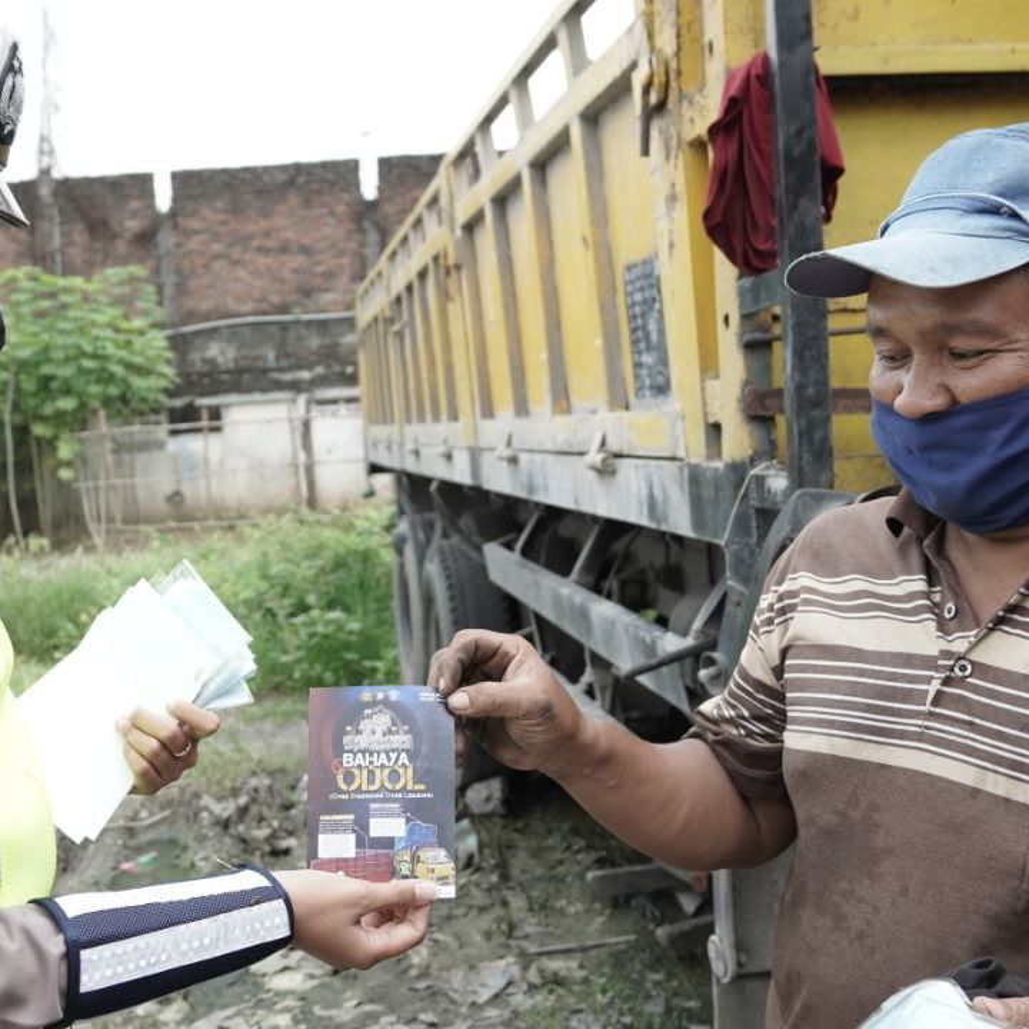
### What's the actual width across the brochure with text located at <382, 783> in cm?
About 10.9 centimetres

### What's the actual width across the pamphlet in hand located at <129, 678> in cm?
About 12.9 centimetres

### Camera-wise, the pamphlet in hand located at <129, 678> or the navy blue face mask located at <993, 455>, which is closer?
The navy blue face mask

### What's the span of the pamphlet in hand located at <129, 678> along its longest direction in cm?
About 21.4 centimetres

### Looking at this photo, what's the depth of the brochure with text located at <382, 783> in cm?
About 124.8 centimetres

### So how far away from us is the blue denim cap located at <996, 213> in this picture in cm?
About 112.9 centimetres

